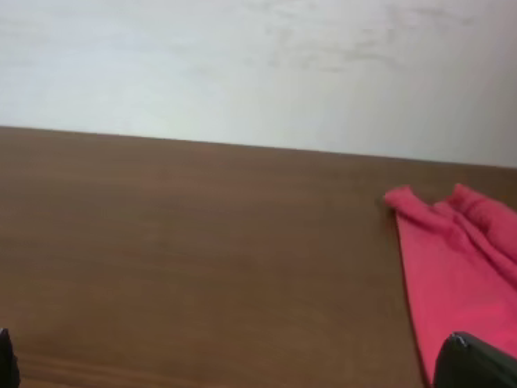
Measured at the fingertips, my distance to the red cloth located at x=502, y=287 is thirty-five centimetres.
